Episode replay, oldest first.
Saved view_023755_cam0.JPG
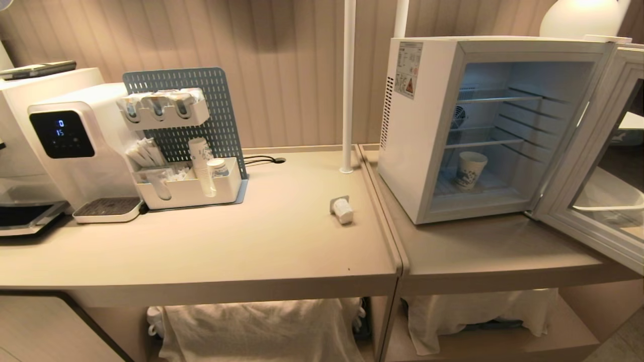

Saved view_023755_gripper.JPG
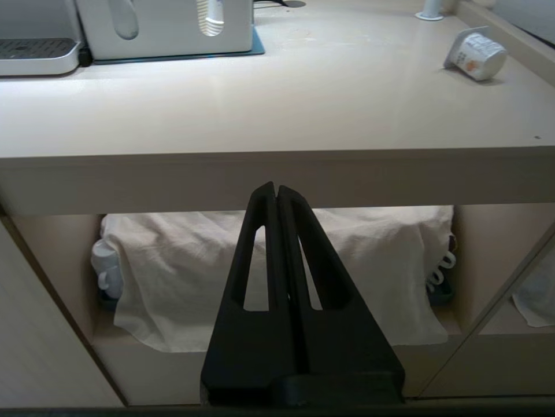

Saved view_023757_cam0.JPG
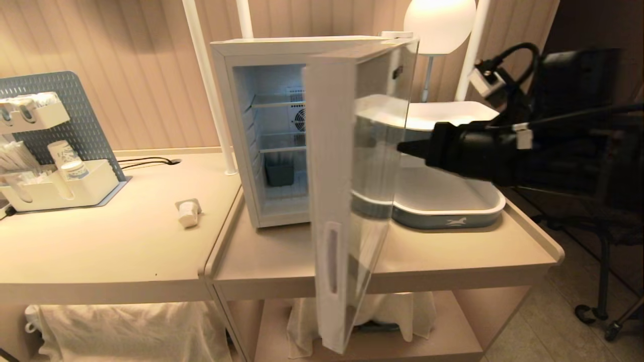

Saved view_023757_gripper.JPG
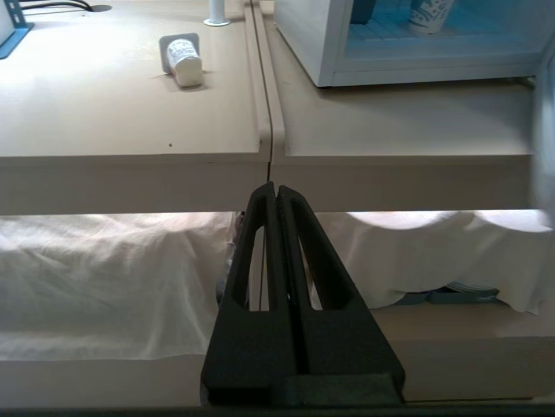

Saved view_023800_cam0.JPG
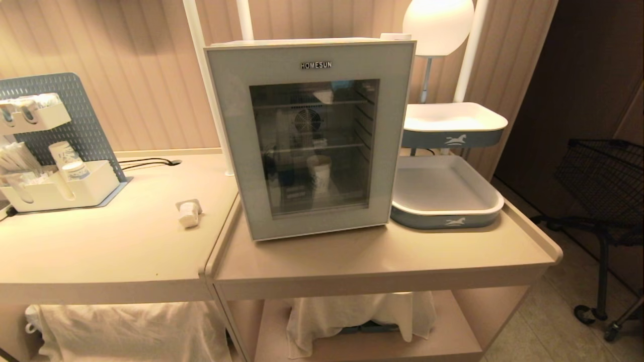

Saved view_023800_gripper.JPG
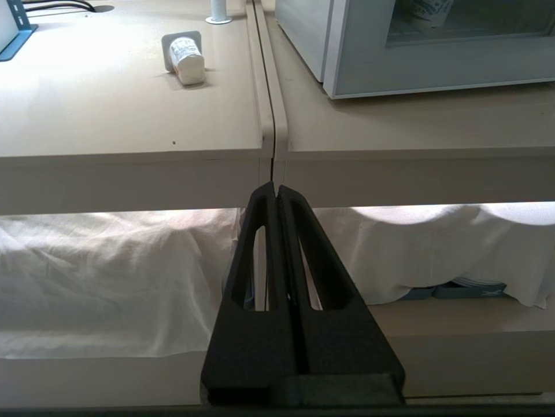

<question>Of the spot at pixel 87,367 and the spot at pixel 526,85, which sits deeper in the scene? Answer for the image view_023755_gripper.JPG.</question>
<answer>The spot at pixel 87,367.</answer>
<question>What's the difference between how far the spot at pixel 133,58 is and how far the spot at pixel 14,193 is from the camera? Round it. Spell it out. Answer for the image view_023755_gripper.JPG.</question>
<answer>Eighteen centimetres.</answer>
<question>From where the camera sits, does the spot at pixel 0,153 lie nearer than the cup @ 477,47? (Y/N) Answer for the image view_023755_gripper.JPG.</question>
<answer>Y.</answer>
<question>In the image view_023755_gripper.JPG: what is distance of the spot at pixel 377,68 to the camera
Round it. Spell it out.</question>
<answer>Sixty-four centimetres.</answer>
